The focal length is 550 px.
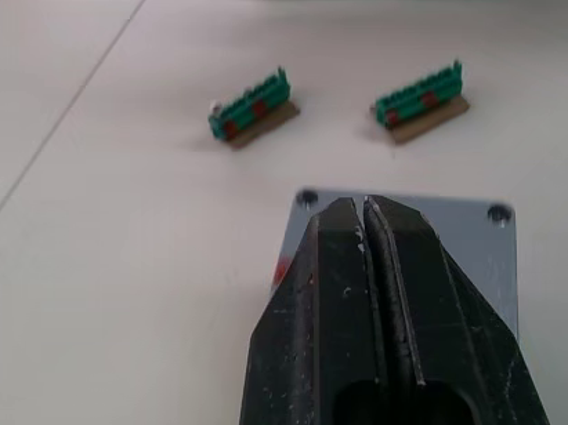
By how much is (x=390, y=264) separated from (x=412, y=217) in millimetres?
11

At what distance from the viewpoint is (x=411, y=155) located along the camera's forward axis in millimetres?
263

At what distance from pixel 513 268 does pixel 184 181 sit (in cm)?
17.0

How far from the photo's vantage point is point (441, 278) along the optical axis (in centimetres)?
6.8

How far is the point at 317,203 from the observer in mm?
181

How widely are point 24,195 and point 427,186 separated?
0.675 ft

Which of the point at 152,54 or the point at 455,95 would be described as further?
the point at 152,54

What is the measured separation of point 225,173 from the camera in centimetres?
27.6

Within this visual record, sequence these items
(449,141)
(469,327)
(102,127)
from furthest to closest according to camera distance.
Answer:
(102,127) → (449,141) → (469,327)

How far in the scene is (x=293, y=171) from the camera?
0.270 m

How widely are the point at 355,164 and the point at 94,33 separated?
0.213m

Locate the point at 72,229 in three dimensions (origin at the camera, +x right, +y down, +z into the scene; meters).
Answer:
(-0.103, 0.008, 0.271)

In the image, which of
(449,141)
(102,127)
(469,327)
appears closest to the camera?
(469,327)

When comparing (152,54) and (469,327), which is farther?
(152,54)

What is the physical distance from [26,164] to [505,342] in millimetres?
295

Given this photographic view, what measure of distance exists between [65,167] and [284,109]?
0.121 meters

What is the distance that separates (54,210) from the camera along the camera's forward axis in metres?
0.281

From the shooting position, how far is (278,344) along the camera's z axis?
0.065 meters

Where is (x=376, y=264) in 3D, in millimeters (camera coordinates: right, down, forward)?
(13, 7, 75)

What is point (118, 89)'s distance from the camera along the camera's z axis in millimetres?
326

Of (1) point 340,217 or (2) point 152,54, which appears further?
(2) point 152,54

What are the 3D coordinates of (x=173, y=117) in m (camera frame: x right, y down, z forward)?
(-0.061, -0.053, 0.304)

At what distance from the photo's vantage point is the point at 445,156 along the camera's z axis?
259mm
